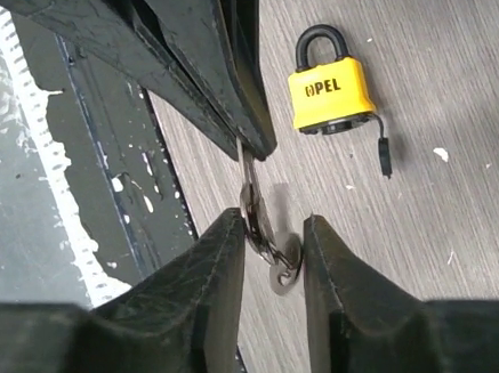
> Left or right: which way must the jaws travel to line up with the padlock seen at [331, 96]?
right
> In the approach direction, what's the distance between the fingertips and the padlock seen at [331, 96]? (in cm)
13.7
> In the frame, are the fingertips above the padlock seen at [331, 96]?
no
